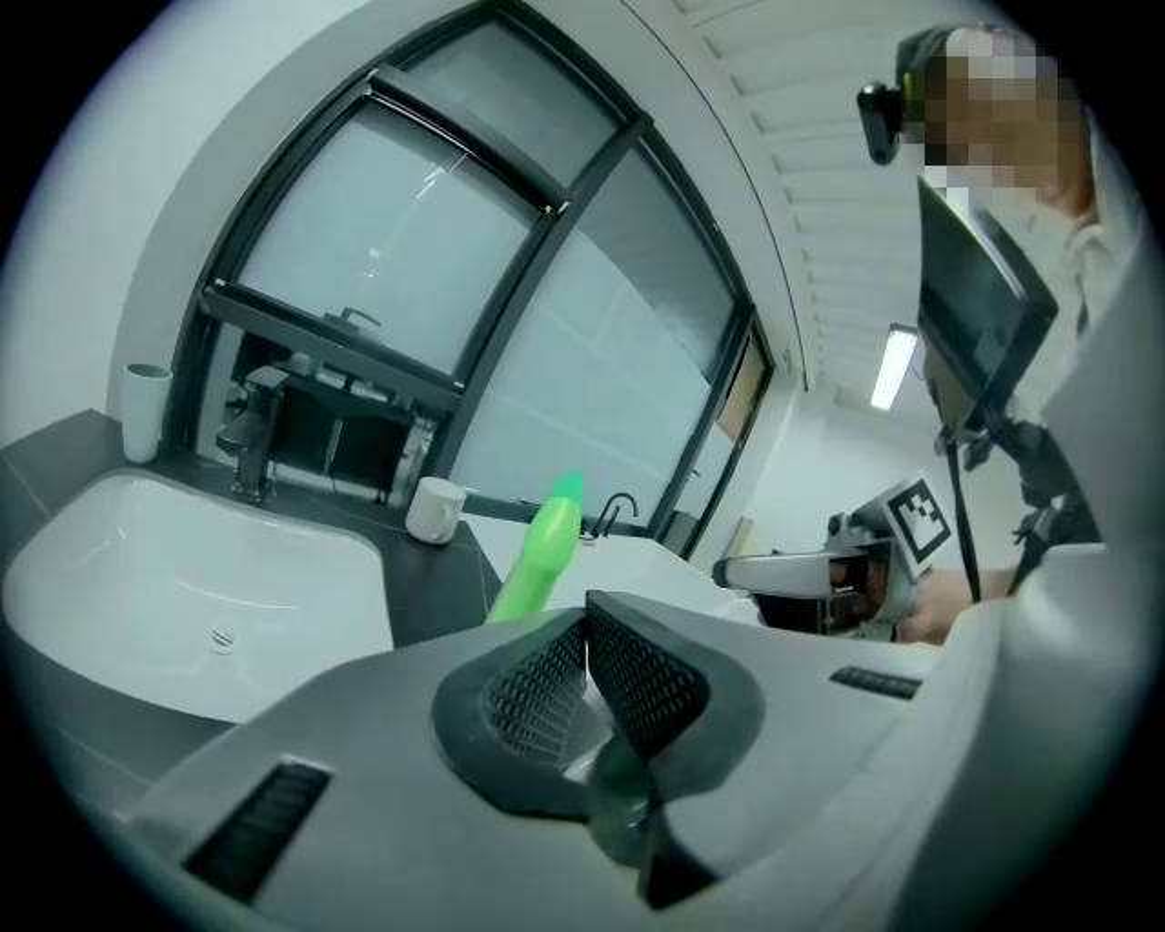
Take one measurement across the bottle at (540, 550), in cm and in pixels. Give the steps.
Real size ≈ 3.9 cm
Edges: (522, 542), (569, 563)
Apparent size = √((569 - 522)² + (563 - 542)²) = 51 px
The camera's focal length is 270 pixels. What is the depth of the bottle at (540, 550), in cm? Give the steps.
Distance = focal length × real size / apparent size = 270 × 3.9 / 51 = 20.6 cm
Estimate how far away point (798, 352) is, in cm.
210.8
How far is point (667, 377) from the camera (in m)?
1.581
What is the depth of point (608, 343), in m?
1.238
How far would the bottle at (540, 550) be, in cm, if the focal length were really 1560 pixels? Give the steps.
Distance = focal length × real size / apparent size = 1560 × 3.9 / 51 = 119.3 cm
